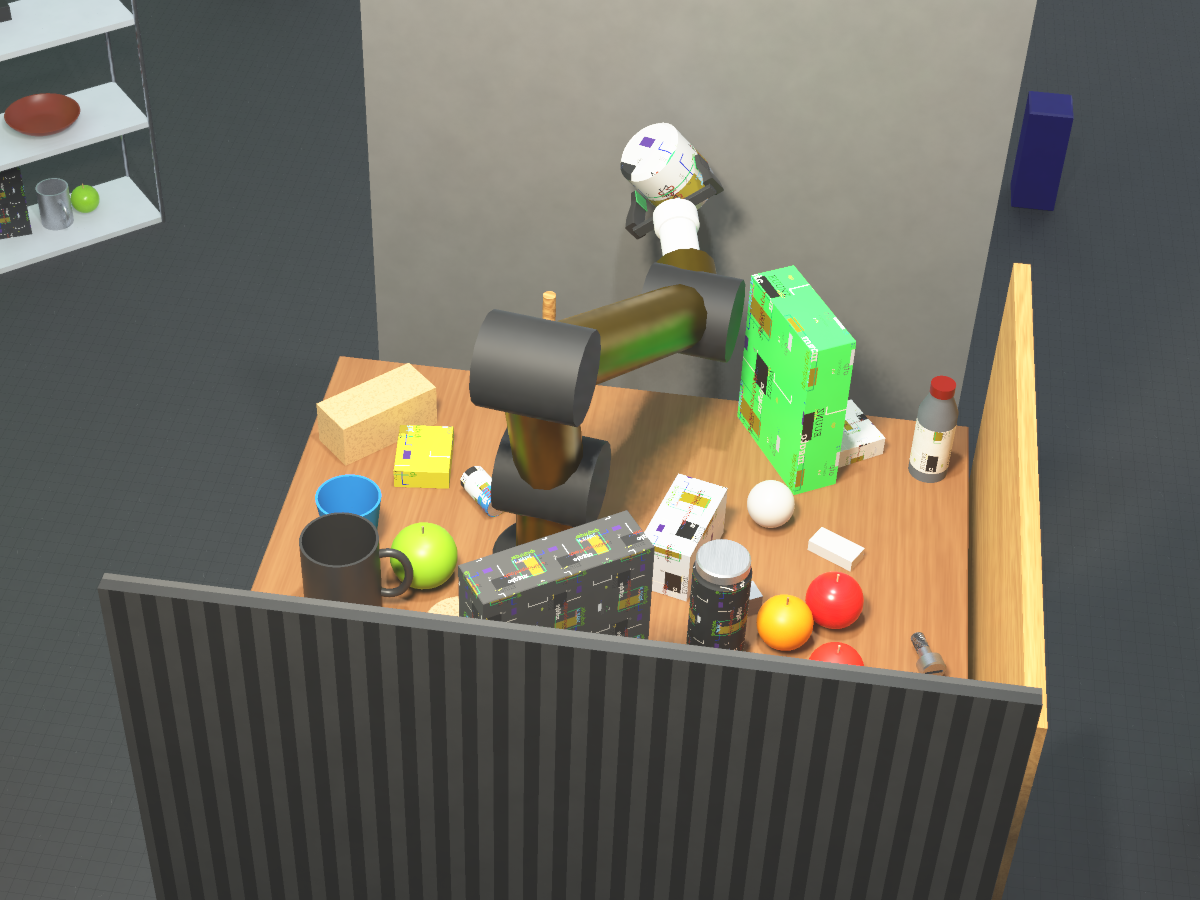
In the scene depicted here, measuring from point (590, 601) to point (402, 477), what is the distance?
1.778 feet

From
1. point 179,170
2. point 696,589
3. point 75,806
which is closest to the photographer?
point 696,589

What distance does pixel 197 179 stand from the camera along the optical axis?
14.503ft

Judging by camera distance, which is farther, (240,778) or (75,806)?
(75,806)

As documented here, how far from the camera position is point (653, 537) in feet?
7.51

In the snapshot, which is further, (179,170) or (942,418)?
(179,170)

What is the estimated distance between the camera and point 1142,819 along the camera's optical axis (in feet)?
10.40

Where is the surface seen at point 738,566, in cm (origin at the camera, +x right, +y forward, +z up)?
(14.8, 215.6, -12.5)

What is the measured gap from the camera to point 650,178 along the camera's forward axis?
251.7cm

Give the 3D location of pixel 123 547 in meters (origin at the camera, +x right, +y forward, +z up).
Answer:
(-0.840, 3.555, -0.172)

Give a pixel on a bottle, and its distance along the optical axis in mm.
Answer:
(934,432), 2429 mm

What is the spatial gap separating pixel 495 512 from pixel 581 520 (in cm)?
22.8

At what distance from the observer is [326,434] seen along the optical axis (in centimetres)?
248.1

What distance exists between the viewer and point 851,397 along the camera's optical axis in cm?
287.4

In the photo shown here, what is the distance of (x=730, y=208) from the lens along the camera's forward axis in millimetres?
2691

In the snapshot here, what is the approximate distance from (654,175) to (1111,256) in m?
2.07

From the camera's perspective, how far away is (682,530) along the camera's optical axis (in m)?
2.30

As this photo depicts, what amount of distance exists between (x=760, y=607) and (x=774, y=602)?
6.2 centimetres
